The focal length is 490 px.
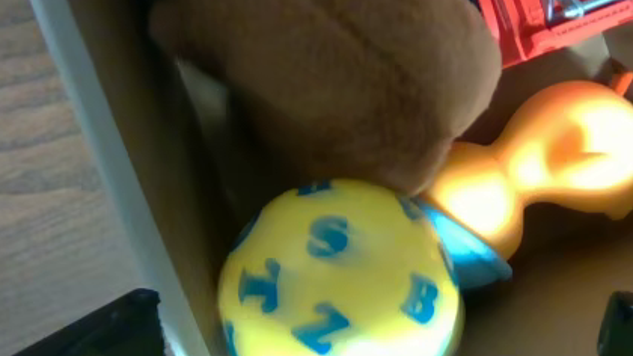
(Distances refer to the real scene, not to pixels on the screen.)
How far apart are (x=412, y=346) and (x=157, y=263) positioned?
2.46 inches

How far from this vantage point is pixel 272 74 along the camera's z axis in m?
0.13

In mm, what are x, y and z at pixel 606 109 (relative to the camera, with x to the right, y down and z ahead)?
(100, -24, 157)

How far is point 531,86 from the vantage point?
7.98 inches

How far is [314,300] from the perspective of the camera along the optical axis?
0.391ft

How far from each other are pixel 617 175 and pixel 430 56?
0.09 m

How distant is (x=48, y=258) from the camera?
0.21 metres

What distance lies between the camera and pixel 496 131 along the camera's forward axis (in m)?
0.20

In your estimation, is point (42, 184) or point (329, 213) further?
point (42, 184)

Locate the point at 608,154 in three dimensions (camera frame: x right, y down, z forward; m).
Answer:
(0.101, -0.008, 0.158)

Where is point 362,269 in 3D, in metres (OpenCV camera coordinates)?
(0.012, 0.022, 0.121)

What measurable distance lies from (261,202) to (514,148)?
0.338 feet

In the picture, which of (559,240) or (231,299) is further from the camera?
(559,240)

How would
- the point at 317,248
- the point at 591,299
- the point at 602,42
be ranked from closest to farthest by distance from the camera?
1. the point at 317,248
2. the point at 591,299
3. the point at 602,42

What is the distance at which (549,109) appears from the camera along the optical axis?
0.16 meters

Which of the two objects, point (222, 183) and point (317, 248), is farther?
point (222, 183)

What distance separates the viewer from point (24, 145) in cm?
20.6

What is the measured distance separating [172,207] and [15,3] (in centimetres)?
12.8

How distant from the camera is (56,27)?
10.6 centimetres

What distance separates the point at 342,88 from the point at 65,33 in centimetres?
6.4

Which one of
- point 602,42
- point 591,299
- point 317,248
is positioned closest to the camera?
point 317,248

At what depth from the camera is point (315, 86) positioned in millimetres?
130
